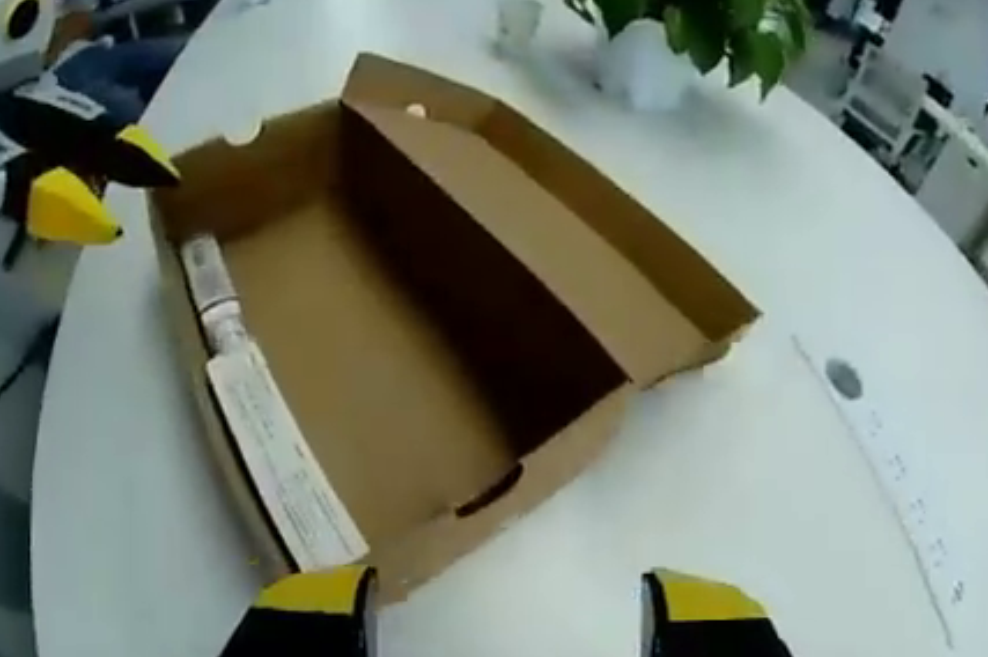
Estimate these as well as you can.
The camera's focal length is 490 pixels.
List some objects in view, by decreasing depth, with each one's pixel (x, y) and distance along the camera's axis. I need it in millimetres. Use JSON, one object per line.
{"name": "white office chair", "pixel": [885, 98], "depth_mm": 1989}
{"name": "brown cardboard box", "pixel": [454, 311], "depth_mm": 299}

